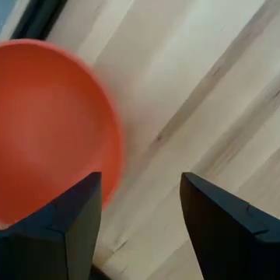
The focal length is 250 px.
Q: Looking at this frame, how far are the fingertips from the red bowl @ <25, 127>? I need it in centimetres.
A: 20.0
